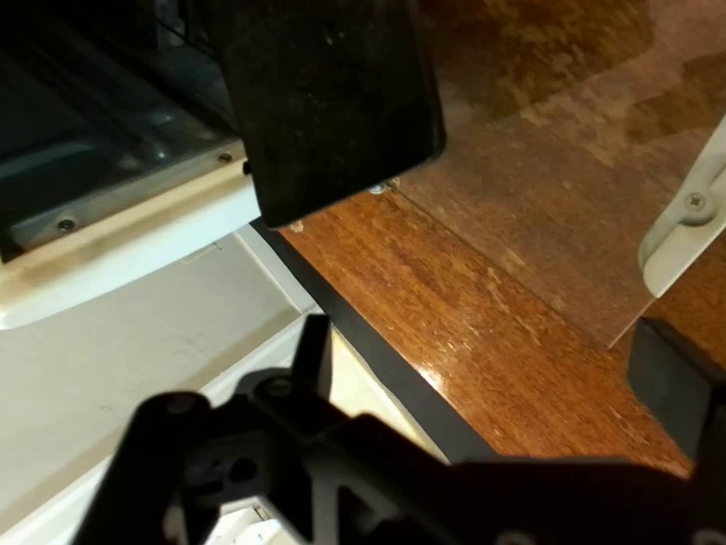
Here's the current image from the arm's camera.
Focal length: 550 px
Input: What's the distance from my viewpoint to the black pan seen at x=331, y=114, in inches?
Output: 7.1in.
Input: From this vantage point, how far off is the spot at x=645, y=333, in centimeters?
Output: 14.8cm.
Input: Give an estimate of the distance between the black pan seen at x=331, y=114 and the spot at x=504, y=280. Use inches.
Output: 6.2in.
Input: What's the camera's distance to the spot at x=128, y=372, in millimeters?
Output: 1557mm.
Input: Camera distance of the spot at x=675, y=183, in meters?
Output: 0.217m.
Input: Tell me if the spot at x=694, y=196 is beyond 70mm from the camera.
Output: Yes.
